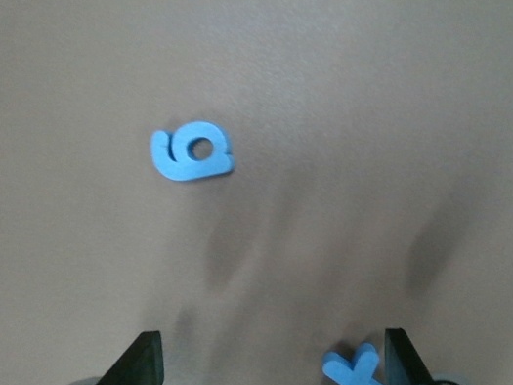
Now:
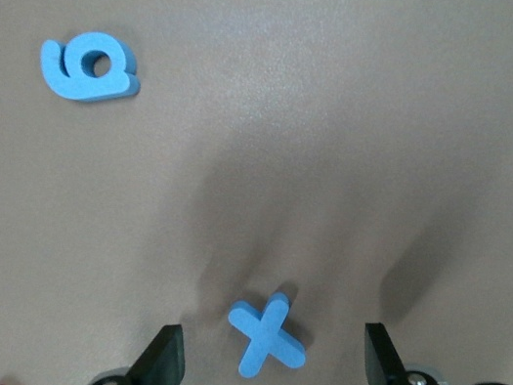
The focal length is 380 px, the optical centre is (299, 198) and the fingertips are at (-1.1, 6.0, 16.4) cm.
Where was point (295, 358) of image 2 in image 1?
out of view
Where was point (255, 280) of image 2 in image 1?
[344, 333]
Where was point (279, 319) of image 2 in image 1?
[371, 369]
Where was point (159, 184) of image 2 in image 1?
[255, 249]
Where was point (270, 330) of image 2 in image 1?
[363, 379]
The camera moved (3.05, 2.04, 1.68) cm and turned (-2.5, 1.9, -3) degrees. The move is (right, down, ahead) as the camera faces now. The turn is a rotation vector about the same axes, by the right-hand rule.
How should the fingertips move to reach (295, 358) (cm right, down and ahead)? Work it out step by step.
Match in image 1: out of view, so can't triangulate
Depth by eye ~ 15.8 cm
Right of the camera = (x - centre x) * depth / focal length = (295 - 299) * 15.8 / 380 = -0.2 cm
Down from the camera = (y - centre y) * depth / focal length = (358 - 198) * 15.8 / 380 = 6.7 cm
From the fingertips = (right, down, depth) - fingertips = (-0.2, 6.7, 15.8) - (-1.1, 6.0, 16.4) = (0.9, 0.7, -0.6) cm
Between the fingers? yes
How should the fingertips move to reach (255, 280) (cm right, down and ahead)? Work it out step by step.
Match in image 1: (344, 333)
Lens distortion: small
Without the rotation = (344, 333) rotated by (2.5, -1.9, 3) degrees = (324, 316)
Parallax in x = 324 - 255 = 69 px
Pixels from centre = 324 - 299 = 25 px
Depth = (focal length * move right - pixels from centre * move ahead) / parallax = (380 * 3.05 - 25 * 1.68) / 69 = (1159 - 42) / 69 = 1117 / 69 = 16.2 cm
Right of the camera = (x - centre x) * depth / focal length = (255 - 299) * 16.2 / 380 = -1.9 cm
Down from the camera = (y - centre y) * depth / focal length = (280 - 198) * 16.2 / 380 = 3.5 cm
From the fingertips = (right, down, depth) - fingertips = (-1.9, 3.5, 16.2) - (-1.1, 6.0, 16.4) = (-0.8, -2.5, -0.2) cm
Between the fingers? no
